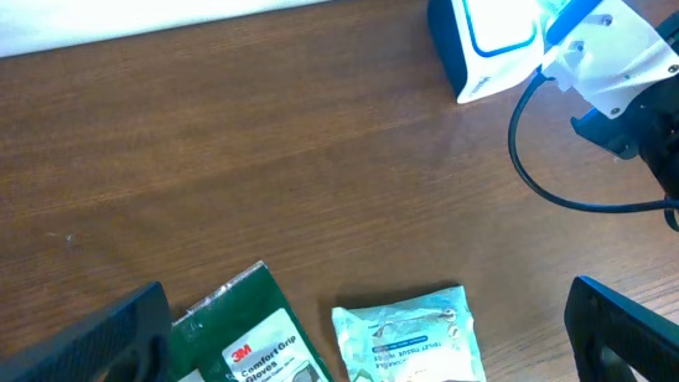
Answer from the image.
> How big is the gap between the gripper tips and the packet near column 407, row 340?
The packet near column 407, row 340 is 27.4 cm away.
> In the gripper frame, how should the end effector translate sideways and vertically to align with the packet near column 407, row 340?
It's 3.1 cm to the right and 21.5 cm down.
